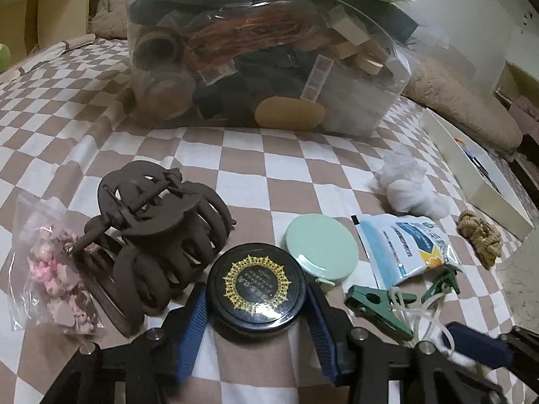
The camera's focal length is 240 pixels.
I'm wondering whether the round black tin at (256, 283) is less wide than 0.02 metres.
No
What's the camera's distance to the round black tin at (256, 283)? No need to be exact.
About 0.11 metres
